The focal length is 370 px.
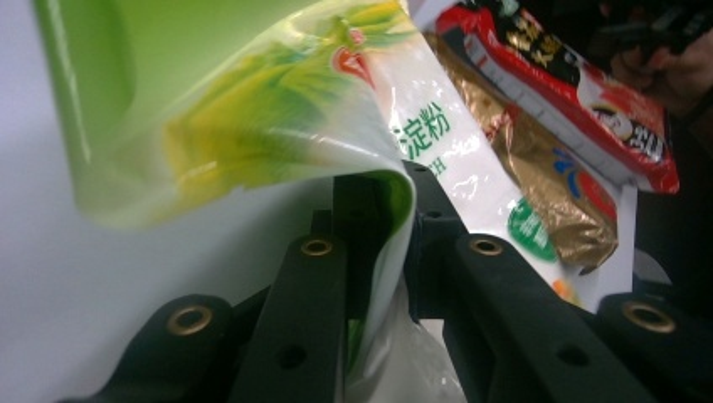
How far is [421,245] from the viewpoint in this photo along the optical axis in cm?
8.4

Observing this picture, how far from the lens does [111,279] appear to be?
11.3cm

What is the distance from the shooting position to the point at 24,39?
0.147 metres

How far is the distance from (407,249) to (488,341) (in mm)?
30

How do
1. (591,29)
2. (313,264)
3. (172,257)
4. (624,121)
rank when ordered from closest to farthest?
(313,264)
(172,257)
(624,121)
(591,29)

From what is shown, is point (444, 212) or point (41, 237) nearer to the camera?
point (444, 212)

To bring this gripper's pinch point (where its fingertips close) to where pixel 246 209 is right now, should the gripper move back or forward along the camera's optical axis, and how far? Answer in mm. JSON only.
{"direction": "forward", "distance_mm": 39}

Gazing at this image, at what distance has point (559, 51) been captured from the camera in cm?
33.5

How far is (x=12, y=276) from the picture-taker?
10.4cm

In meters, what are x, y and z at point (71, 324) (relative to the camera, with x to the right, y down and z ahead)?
(-0.081, 0.035, 0.103)

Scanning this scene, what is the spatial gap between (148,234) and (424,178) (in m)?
0.096

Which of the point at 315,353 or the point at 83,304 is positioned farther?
the point at 83,304

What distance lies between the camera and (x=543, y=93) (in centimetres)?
28.5

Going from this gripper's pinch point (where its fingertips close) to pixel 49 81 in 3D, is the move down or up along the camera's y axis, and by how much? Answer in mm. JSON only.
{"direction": "up", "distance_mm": 41}

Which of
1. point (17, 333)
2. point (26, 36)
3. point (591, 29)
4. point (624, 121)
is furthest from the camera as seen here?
point (591, 29)

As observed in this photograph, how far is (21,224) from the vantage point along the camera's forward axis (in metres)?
0.112

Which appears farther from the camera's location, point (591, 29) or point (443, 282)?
point (591, 29)

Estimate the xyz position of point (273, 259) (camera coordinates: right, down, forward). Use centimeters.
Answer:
(-3.2, 2.2, 14.0)

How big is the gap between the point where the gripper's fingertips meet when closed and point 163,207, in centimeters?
7.5

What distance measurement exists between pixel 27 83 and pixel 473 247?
0.172 metres

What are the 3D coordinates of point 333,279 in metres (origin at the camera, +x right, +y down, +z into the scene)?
(-0.004, 0.014, 0.068)

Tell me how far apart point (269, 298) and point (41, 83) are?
145mm

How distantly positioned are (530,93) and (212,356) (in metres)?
0.306

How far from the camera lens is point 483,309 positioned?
0.207ft

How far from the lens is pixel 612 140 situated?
274 mm

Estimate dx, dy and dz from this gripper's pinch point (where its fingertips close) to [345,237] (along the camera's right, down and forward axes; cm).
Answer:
(-0.7, 1.3, -2.3)

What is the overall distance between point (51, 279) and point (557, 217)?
0.222 m
